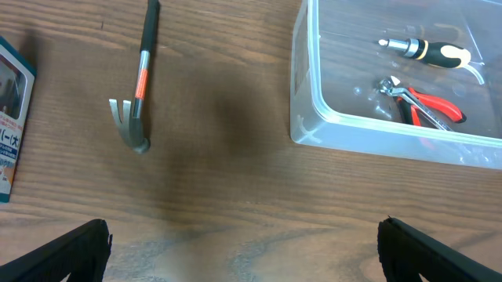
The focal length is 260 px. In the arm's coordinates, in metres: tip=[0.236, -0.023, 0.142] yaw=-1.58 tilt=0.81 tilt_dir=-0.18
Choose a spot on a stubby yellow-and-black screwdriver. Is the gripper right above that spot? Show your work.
Stubby yellow-and-black screwdriver: pixel (441, 54)
Going straight down, the gripper lands at: (221, 231)
Offset right in the picture ≈ 0.275 m
Offset up in the picture ≈ 0.219 m
Picture right, in the arm's axes = (cos(yaw), sin(yaw)) = (cos(-1.58), sin(-1.58)) = (-0.009, -1.000)
Picture up, in the arm's axes = (-sin(yaw), cos(yaw)) = (1.000, -0.009)
Move = offset right × picture right + offset up × picture up = 0.275 × (-0.009, -1.000) + 0.219 × (1.000, -0.009) = (0.217, -0.277) m
Goal = tip + move = (0.236, -0.023) + (0.217, -0.277) = (0.453, -0.300) m
Distance to move = √(0.217² + (-0.277)²) = 0.352 m
Lined up (within 0.02 m)? 0.352 ≥ 0.02, so no
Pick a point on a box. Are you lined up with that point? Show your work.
Box: pixel (16, 70)
Going straight down, the gripper lands at: (221, 231)
Offset right in the picture ≈ -0.194 m
Offset up in the picture ≈ 0.136 m
Picture right, in the arm's axes = (cos(yaw), sin(yaw)) = (cos(-1.58), sin(-1.58)) = (-0.009, -1.000)
Picture up, in the arm's axes = (-sin(yaw), cos(yaw)) = (1.000, -0.009)
Move = offset right × picture right + offset up × picture up = -0.194 × (-0.009, -1.000) + 0.136 × (1.000, -0.009) = (0.138, 0.193) m
Goal = tip + move = (0.236, -0.023) + (0.138, 0.193) = (0.374, 0.170) m
Distance to move = √(0.138² + 0.193²) = 0.237 m
Lined up (within 0.02 m)? 0.237 ≥ 0.02, so no
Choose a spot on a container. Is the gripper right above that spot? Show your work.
Container: pixel (346, 117)
Going straight down, the gripper lands at: (221, 231)
Offset right in the picture ≈ 0.081 m
Offset up in the picture ≈ 0.080 m
Picture right, in the arm's axes = (cos(yaw), sin(yaw)) = (cos(-1.58), sin(-1.58)) = (-0.009, -1.000)
Picture up, in the arm's axes = (-sin(yaw), cos(yaw)) = (1.000, -0.009)
Move = offset right × picture right + offset up × picture up = 0.081 × (-0.009, -1.000) + 0.080 × (1.000, -0.009) = (0.079, -0.082) m
Goal = tip + move = (0.236, -0.023) + (0.079, -0.082) = (0.315, -0.105) m
Distance to move = √(0.079² + (-0.082)²) = 0.114 m
Lined up (within 0.02 m)? 0.114 ≥ 0.02, so no
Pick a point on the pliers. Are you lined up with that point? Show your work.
Pliers: pixel (413, 101)
Going straight down, the gripper lands at: (221, 231)
Offset right in the picture ≈ 0.218 m
Offset up in the picture ≈ 0.146 m
Picture right, in the arm's axes = (cos(yaw), sin(yaw)) = (cos(-1.58), sin(-1.58)) = (-0.009, -1.000)
Picture up, in the arm's axes = (-sin(yaw), cos(yaw)) = (1.000, -0.009)
Move = offset right × picture right + offset up × picture up = 0.218 × (-0.009, -1.000) + 0.146 × (1.000, -0.009) = (0.144, -0.219) m
Goal = tip + move = (0.236, -0.023) + (0.144, -0.219) = (0.380, -0.242) m
Distance to move = √(0.144² + (-0.219)²) = 0.262 m
Lined up (within 0.02 m)? 0.262 ≥ 0.02, so no
